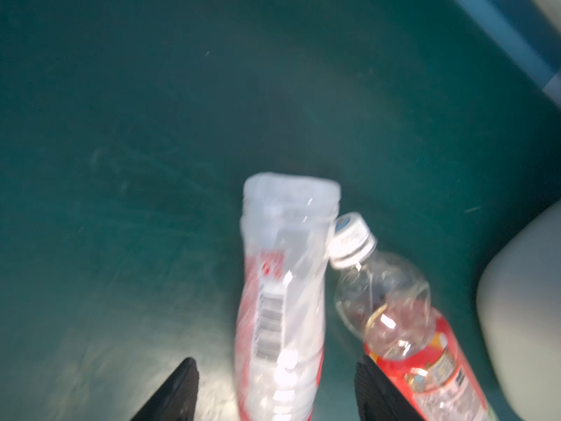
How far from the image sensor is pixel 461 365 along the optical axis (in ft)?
0.498

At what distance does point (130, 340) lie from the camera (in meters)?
0.142

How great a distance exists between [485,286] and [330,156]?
0.617 feet

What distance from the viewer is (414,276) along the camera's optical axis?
152mm

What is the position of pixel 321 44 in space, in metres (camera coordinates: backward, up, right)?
(-0.175, 0.110, 0.029)

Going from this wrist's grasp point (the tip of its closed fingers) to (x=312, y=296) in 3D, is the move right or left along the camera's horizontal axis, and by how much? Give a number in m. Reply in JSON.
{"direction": "right", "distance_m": 0.019}

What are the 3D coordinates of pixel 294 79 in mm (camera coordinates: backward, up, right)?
(-170, 85, 10)

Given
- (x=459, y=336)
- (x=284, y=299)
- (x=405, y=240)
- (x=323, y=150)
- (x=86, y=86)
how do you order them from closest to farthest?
1. (x=284, y=299)
2. (x=86, y=86)
3. (x=323, y=150)
4. (x=405, y=240)
5. (x=459, y=336)

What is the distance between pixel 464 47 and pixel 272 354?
277 millimetres

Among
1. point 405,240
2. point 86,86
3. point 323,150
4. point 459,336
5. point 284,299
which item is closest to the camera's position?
point 284,299

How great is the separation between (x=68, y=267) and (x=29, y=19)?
12.3 centimetres

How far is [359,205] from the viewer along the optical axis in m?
0.189

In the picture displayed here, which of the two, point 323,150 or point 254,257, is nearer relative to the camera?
point 254,257

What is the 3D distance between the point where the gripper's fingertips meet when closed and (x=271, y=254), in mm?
41

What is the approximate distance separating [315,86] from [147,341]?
198 millimetres

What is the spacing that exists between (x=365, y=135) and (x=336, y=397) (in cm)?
20.1

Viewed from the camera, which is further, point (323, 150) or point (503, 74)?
point (503, 74)

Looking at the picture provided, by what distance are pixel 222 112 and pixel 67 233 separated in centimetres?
11.2

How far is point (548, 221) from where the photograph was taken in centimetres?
22.6

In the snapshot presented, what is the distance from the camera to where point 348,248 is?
0.453 ft

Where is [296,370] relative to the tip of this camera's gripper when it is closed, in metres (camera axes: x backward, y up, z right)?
(-0.026, -0.020, 0.011)

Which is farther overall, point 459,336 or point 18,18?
point 459,336

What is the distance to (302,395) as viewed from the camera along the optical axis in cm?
12.1

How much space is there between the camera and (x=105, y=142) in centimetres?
13.6

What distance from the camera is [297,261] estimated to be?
0.110 meters

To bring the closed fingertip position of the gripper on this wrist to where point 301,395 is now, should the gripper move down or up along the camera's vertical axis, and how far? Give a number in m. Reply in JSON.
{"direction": "down", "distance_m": 0.036}

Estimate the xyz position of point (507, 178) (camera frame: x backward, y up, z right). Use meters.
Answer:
(-0.240, 0.030, 0.227)
